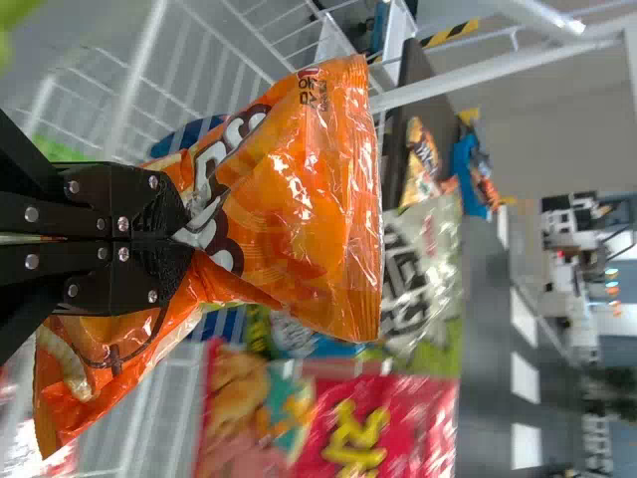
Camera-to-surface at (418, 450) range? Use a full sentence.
From the lens, the surface at (418, 450) is about 30 centimeters away.
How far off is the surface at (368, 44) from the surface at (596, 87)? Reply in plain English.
Straight-line distance, the surface at (596, 87) to the surface at (368, 44): 148 centimeters.
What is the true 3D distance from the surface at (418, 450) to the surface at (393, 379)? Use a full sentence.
The real-world distance between the surface at (418, 450) and the surface at (393, 379) is approximately 6 centimeters.
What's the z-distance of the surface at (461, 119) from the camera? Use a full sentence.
The surface at (461, 119) has a depth from the camera of 180 centimeters.
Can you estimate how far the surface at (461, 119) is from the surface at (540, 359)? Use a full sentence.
distance from the surface at (540, 359) to the surface at (461, 119) is roughly 597 centimeters
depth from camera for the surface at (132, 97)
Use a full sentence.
The surface at (132, 97) has a depth from the camera of 33 centimeters.
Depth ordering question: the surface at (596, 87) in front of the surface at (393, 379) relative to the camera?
no
